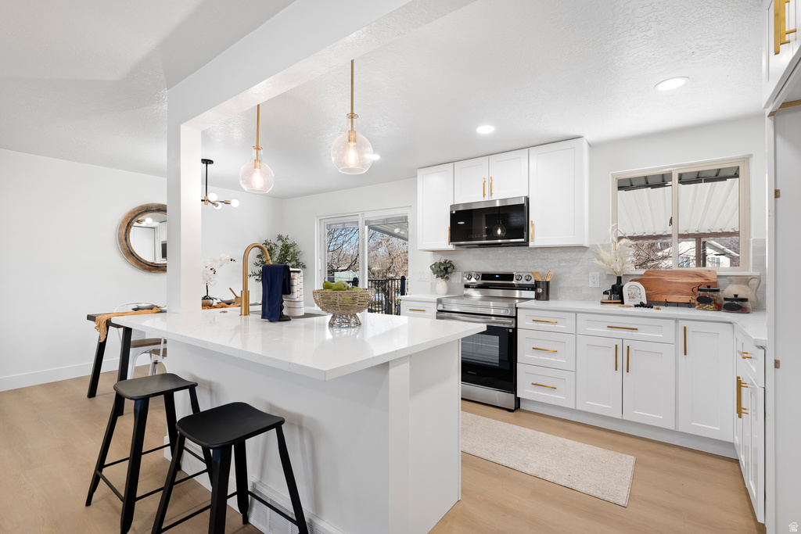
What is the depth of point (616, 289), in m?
2.949
